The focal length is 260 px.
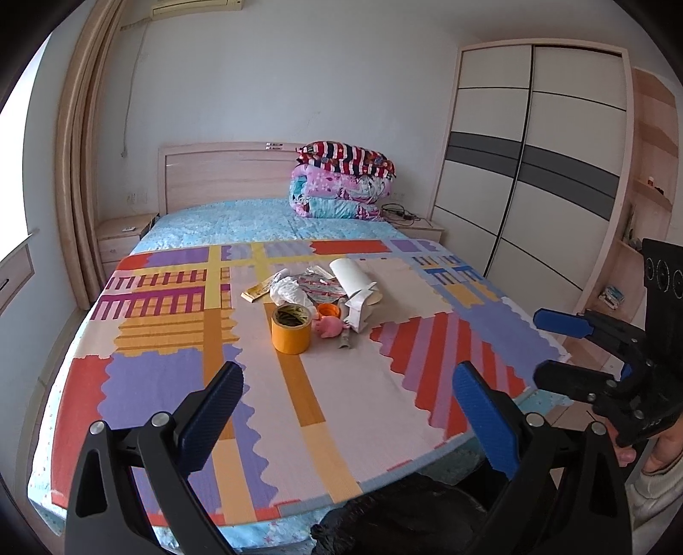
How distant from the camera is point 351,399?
25.8 cm

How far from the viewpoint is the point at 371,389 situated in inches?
10.72

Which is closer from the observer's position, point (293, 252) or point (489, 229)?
point (293, 252)

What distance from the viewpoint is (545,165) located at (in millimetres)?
1293

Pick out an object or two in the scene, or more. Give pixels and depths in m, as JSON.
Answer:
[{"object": "white paper roll", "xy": [351, 276], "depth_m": 0.411}, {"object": "black-lined trash bin", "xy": [405, 512], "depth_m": 0.289}, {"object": "patterned mat", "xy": [341, 384], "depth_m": 0.273}, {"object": "crumpled white bag", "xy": [291, 292], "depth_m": 0.355}, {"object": "orange cap", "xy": [329, 308], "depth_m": 0.373}, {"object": "wardrobe", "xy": [534, 171], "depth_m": 1.393}]

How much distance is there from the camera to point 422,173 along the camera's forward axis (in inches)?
87.33

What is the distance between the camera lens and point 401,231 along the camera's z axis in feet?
6.424

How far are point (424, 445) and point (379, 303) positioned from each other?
24.0cm

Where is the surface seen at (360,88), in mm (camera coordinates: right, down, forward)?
(92, -1621, 1623)

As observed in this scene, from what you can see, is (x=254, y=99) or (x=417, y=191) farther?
(x=417, y=191)

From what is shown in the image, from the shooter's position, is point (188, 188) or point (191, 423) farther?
point (188, 188)

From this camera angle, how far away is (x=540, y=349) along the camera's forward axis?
37.1 centimetres

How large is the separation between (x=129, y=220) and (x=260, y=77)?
142.0 centimetres

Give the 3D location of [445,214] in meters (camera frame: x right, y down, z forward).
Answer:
(0.914, -0.740, 2.304)

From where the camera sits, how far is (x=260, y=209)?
65.52 inches

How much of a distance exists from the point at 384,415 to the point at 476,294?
355 mm

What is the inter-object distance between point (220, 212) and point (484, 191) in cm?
203.2

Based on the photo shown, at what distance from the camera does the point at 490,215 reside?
184.0cm
